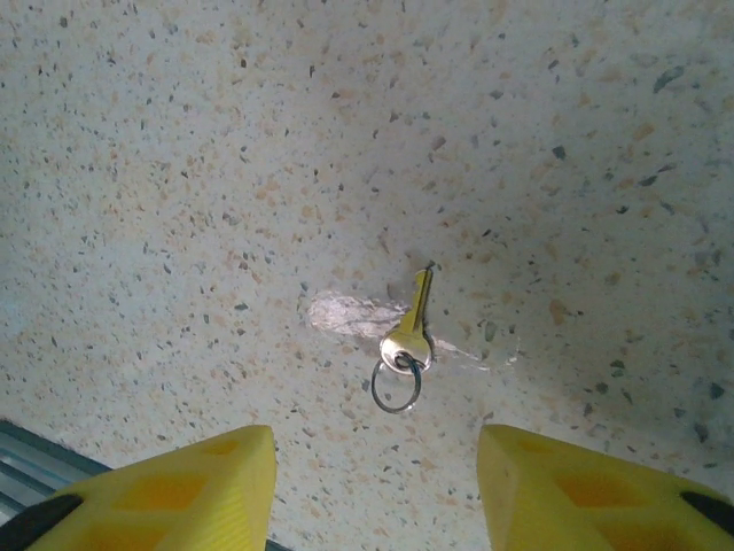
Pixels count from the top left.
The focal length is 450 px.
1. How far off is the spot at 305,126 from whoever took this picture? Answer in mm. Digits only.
117
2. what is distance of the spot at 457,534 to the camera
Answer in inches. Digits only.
5.2
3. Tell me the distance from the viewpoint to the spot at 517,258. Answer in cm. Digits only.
10.1
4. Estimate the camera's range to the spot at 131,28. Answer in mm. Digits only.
134
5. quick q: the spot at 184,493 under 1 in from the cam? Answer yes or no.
No.
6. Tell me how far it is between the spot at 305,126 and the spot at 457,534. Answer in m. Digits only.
0.123
